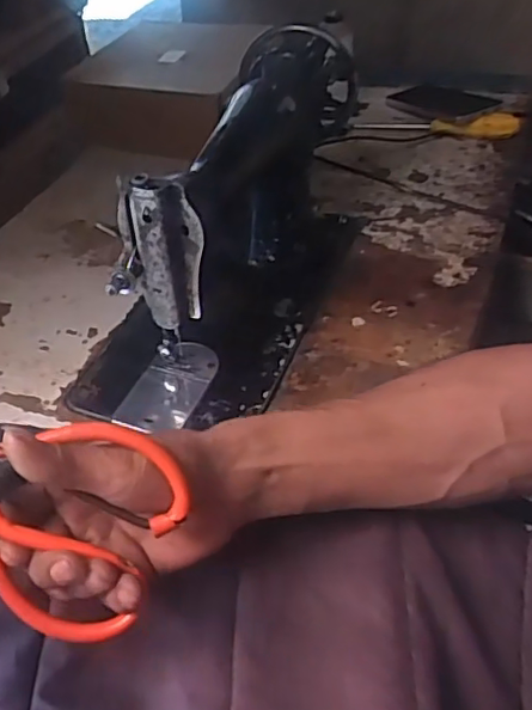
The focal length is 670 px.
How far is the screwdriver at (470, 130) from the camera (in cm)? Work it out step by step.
Edges: (353, 125), (521, 125)
Actual size across the view ≈ 22.9 cm
Size in the image = 521 − 353 = 168 px
Distance from the camera = focal length × actual size ÷ size in the image = 670 × 22.9 ÷ 168 = 91.3 cm
